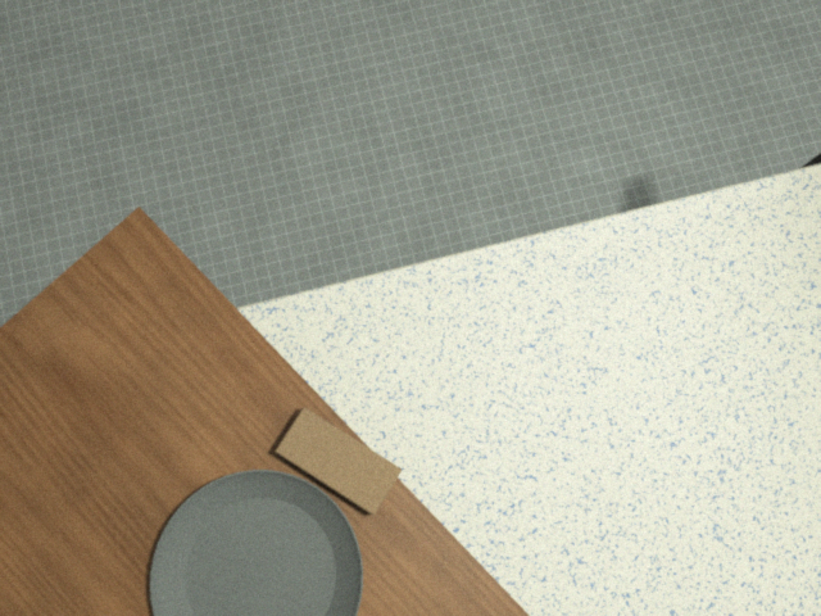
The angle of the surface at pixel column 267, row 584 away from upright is 90 deg.
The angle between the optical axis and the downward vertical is 12 deg.
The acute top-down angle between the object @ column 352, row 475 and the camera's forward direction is 59 deg.
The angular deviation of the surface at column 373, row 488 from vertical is 90 deg.
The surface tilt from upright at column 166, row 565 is 50 deg.
